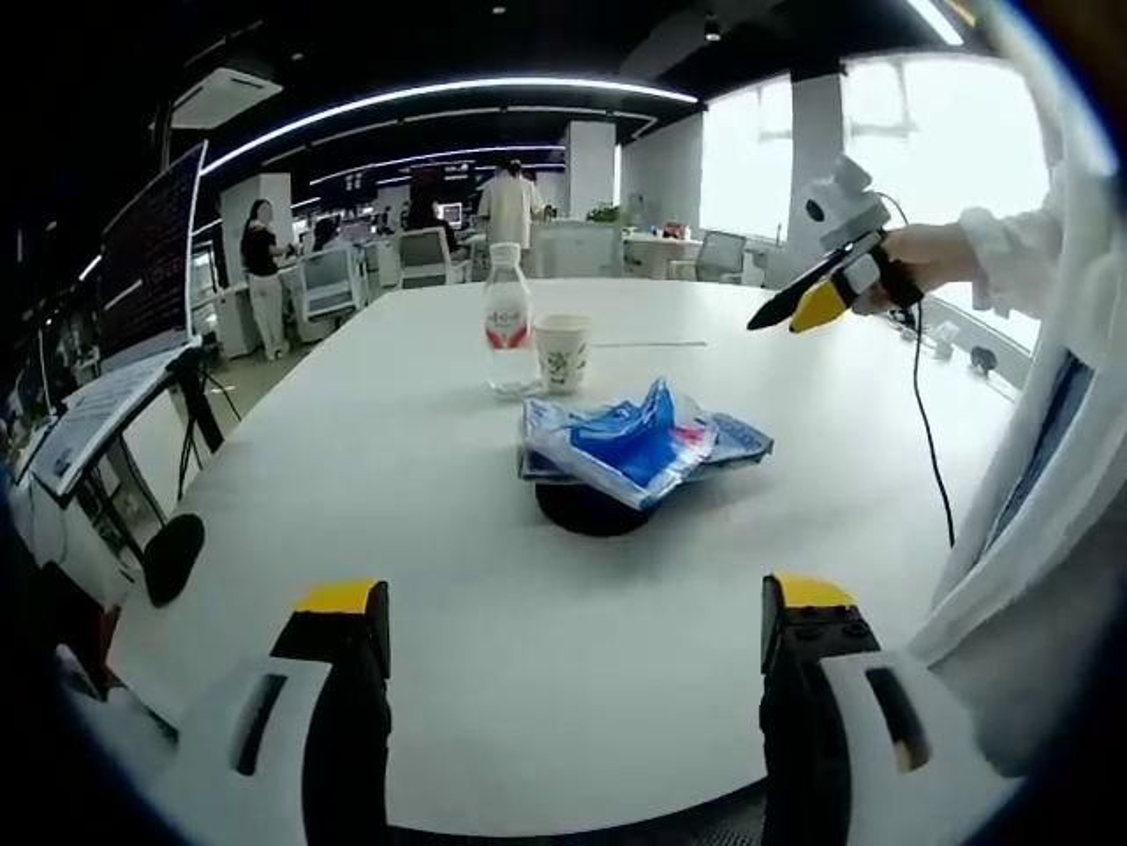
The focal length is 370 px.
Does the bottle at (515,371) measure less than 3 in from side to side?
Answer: Yes
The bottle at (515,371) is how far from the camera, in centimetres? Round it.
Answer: About 41 cm
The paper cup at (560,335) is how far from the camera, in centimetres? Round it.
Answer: About 40 cm
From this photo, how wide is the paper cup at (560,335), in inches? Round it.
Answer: About 2 in
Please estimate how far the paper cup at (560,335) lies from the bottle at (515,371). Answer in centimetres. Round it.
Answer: About 7 cm
